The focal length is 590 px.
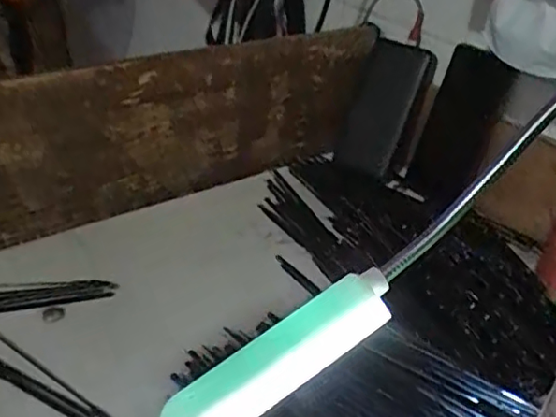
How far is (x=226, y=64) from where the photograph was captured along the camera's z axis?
566mm

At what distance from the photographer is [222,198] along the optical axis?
0.63 meters

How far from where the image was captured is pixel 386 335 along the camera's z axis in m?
0.43

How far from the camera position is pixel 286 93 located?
0.64m

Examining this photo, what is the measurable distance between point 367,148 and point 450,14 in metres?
0.21

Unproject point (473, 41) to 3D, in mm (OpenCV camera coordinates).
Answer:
(200, -171, 600)

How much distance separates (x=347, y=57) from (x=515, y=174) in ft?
0.74

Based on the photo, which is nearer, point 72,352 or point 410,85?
point 72,352

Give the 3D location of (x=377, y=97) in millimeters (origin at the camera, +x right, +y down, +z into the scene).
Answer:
(115, -128, 673)

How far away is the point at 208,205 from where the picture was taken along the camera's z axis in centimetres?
62.3

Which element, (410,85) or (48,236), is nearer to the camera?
(48,236)

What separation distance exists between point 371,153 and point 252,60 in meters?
0.19

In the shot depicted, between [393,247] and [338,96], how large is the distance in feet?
0.66

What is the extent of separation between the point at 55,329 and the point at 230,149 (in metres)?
0.26

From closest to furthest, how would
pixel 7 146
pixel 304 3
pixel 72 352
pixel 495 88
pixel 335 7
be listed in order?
pixel 72 352 → pixel 7 146 → pixel 495 88 → pixel 335 7 → pixel 304 3

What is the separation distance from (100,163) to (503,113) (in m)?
0.39

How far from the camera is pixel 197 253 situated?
56.3 centimetres

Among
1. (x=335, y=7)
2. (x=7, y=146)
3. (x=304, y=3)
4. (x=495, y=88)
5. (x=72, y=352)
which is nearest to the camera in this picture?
(x=72, y=352)

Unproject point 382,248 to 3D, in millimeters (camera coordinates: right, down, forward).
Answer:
(100, 38, 563)

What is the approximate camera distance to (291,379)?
0.18 m

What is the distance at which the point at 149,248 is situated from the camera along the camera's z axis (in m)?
0.57

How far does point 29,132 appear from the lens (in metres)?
0.53

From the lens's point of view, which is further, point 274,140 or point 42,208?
point 274,140
